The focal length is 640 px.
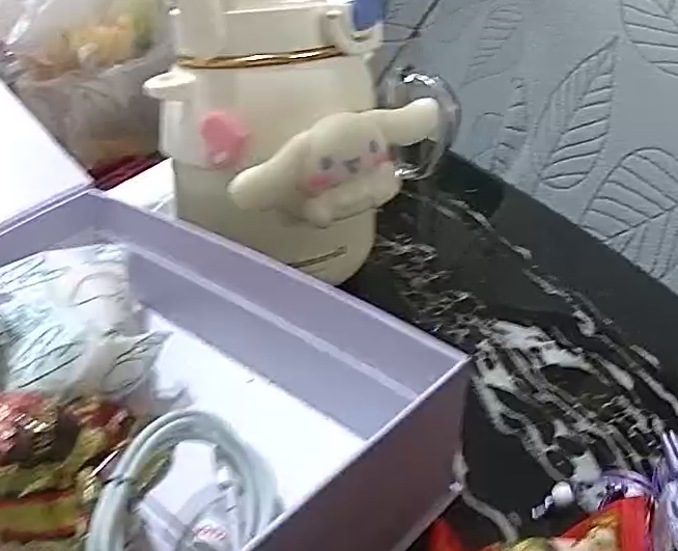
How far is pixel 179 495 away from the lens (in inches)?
8.10

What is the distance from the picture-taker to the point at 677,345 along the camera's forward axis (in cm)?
27.9

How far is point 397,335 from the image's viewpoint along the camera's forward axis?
0.633 feet

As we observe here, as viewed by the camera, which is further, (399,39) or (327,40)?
(399,39)

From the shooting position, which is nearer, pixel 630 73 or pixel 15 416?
pixel 15 416

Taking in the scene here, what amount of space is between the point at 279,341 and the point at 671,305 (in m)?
0.21

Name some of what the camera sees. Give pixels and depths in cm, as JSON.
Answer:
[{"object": "box", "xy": [290, 464], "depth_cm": 21.6}]

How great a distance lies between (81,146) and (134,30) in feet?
0.32

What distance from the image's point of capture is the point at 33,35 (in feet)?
1.29

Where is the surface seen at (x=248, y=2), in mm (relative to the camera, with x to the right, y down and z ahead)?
(-37, -110, 236)

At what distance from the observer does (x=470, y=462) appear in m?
0.22

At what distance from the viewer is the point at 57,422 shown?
0.17 m

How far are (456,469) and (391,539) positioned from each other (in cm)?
4.7

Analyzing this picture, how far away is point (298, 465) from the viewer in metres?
0.22

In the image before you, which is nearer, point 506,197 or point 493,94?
point 506,197

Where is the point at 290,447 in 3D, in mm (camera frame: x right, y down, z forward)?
(-18, 62, 224)

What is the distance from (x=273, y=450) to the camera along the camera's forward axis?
0.22m

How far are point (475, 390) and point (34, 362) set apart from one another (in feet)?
0.57
